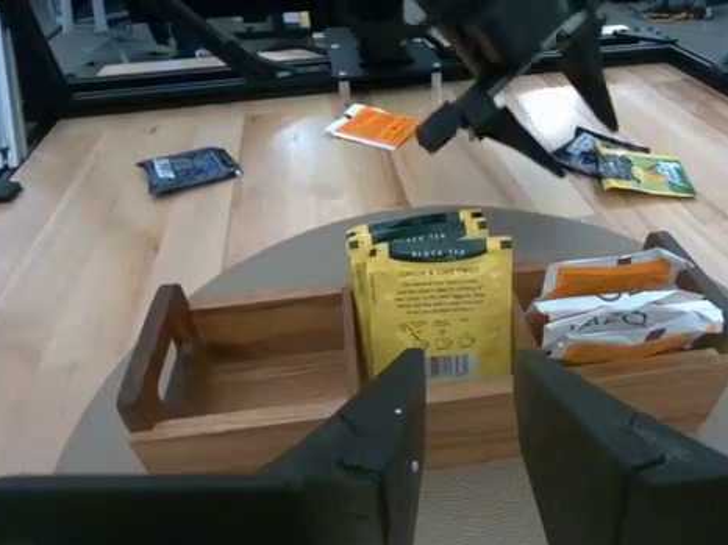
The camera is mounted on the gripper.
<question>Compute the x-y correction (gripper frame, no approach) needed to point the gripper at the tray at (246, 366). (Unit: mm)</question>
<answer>Move 105 millimeters to the left and 77 millimeters down.</answer>
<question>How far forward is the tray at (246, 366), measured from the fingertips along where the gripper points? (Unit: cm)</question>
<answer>Something like 13.5 centimeters.</answer>
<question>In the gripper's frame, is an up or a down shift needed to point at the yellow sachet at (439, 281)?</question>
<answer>Move the gripper down.</answer>
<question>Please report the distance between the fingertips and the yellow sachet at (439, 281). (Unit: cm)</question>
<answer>Roughly 12.0 centimeters.</answer>
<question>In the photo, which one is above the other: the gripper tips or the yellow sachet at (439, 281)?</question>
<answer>The yellow sachet at (439, 281) appears above the gripper tips in the photo.</answer>
